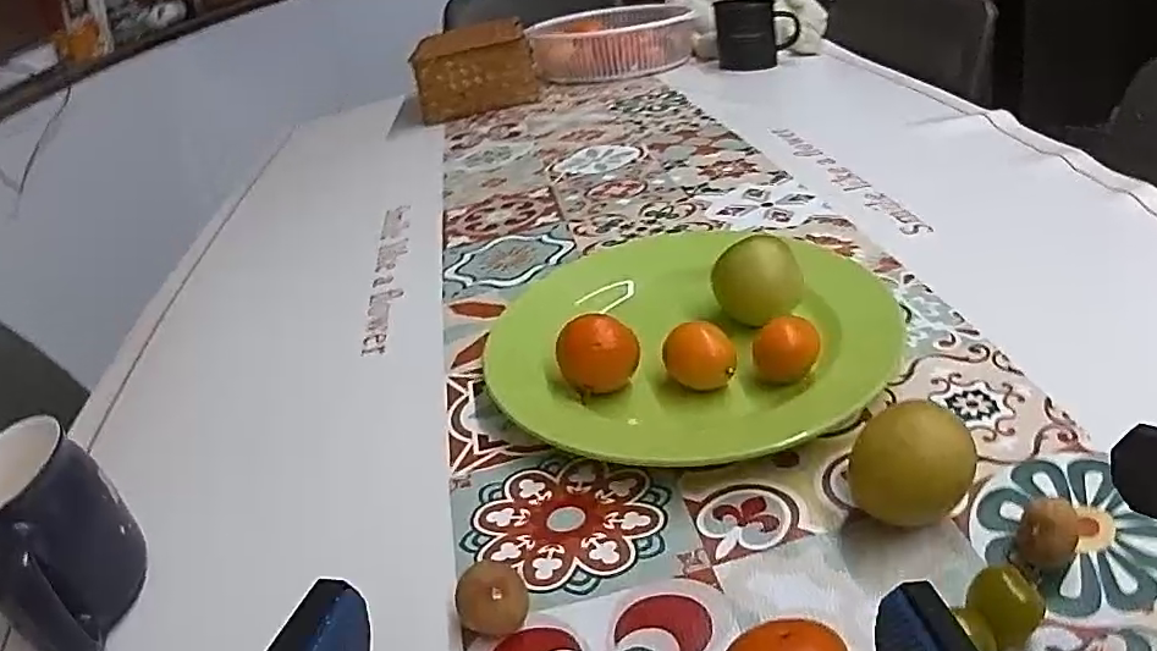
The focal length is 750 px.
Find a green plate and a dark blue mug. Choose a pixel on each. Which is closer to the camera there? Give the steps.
Green plate: pixel (654, 285), depth ≈ 45.6 cm
Dark blue mug: pixel (56, 550), depth ≈ 25.6 cm
Compare the depths: 25.6 < 45.6
Answer: dark blue mug
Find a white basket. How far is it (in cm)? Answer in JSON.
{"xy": [640, 42], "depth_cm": 94.9}
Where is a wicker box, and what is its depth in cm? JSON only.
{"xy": [470, 70], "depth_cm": 90.5}
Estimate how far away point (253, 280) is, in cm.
60.1
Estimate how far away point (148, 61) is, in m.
1.484
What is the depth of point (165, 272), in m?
1.490
